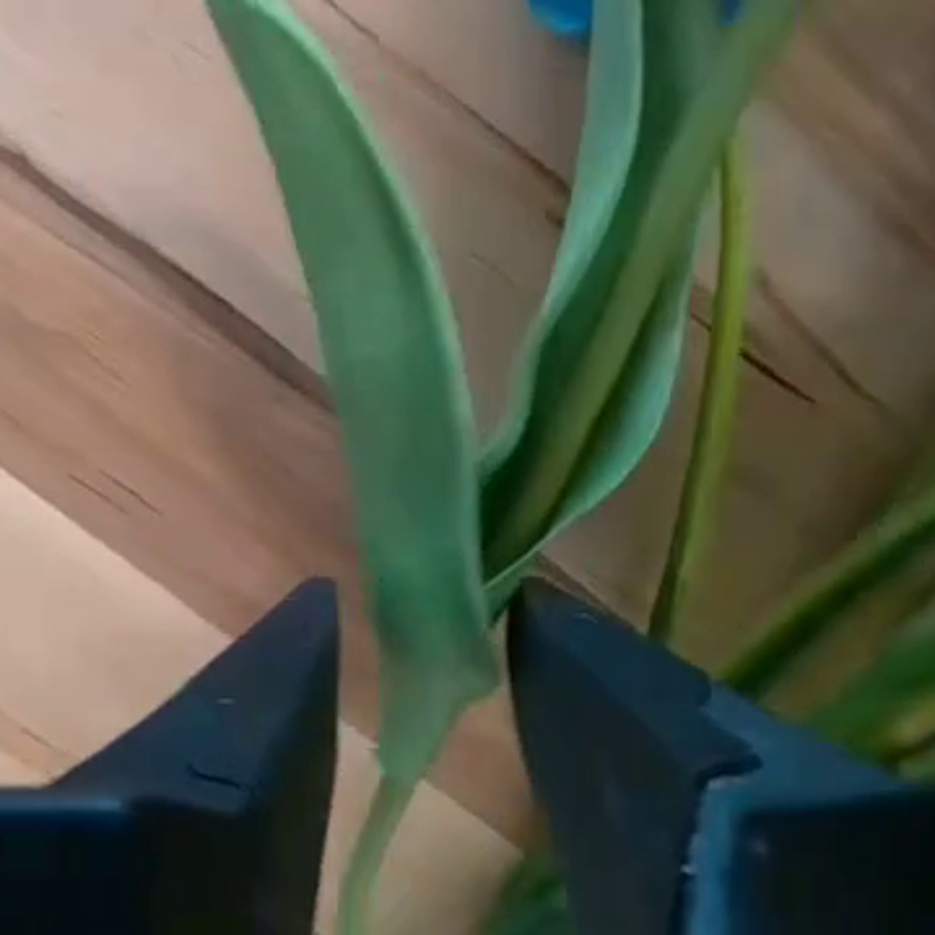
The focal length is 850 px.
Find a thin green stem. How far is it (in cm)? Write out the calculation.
Location: (715, 419)
Endpoints: (676, 626), (745, 185)
Apparent size = √((745 − 676)² + (626 − 185)²) = 446 px
Physical size ≈ 6.1 cm
Distance = focal length × physical size ÷ apparent size = 850 × 6.1 ÷ 446 = 11.6 cm
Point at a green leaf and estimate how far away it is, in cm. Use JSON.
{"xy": [564, 453], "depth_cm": 10.5}
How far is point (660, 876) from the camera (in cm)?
6.5
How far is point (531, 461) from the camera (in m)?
0.11
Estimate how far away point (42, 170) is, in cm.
10.8
